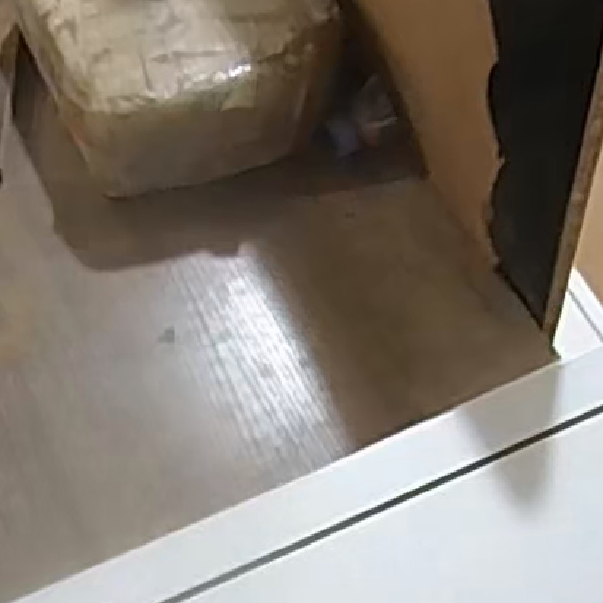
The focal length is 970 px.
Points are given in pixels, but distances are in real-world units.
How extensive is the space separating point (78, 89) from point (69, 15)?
0.239 ft

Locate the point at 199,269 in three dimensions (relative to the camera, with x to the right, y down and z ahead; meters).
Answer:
(-0.075, -0.023, 0.704)

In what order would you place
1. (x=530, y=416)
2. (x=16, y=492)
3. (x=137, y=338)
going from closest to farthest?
1. (x=530, y=416)
2. (x=16, y=492)
3. (x=137, y=338)

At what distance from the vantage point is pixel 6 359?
65.1 centimetres

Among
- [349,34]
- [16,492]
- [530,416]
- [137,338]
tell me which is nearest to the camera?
[530,416]

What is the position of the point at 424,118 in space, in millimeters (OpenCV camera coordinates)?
(85, -128, 704)

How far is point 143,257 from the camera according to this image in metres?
0.71

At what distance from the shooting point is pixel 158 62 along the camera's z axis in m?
0.69

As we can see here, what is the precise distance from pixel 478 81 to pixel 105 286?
0.944ft

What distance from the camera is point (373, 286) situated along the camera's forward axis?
0.70 meters

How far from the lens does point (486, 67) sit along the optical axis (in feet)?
1.92

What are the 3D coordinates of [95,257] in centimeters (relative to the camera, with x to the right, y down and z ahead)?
(-15.2, -3.2, 70.7)

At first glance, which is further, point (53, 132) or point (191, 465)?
point (53, 132)

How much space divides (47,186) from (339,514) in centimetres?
37.5

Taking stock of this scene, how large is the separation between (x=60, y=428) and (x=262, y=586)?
0.661ft

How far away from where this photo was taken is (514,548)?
49.1 centimetres

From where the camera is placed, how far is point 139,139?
0.68m

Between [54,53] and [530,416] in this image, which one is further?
[54,53]

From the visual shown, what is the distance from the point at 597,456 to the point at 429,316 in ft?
0.64

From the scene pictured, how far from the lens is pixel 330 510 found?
0.51 metres

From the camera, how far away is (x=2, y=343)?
2.164ft

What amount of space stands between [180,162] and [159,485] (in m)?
0.24

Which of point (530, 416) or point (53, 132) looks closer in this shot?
point (530, 416)
